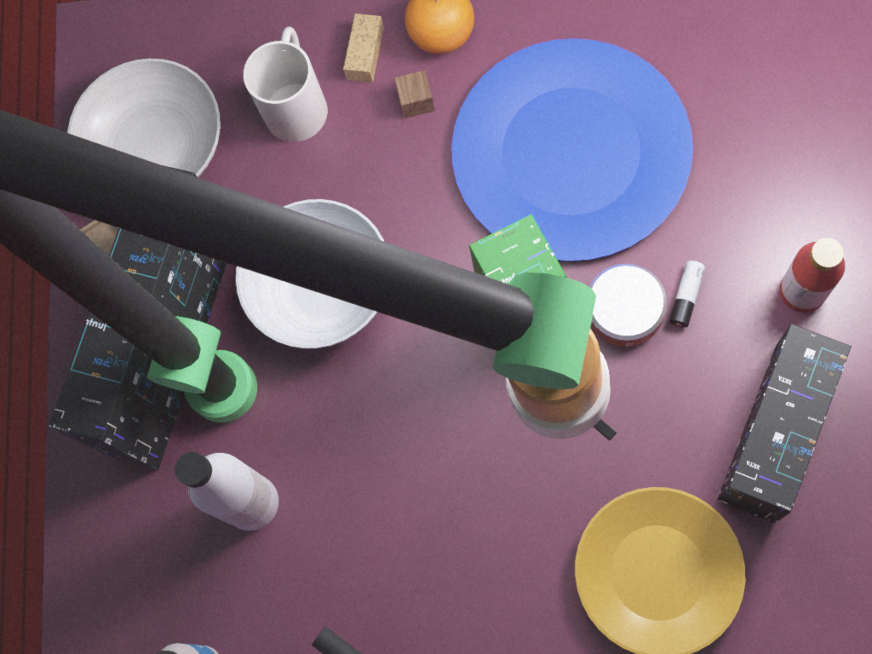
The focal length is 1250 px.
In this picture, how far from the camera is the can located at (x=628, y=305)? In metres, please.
approximately 1.32 m

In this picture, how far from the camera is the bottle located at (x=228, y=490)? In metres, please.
approximately 1.18 m

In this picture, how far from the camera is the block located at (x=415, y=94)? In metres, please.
approximately 1.41 m

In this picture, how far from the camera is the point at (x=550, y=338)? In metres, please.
approximately 0.79 m

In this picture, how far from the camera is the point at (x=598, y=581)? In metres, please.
approximately 1.27 m

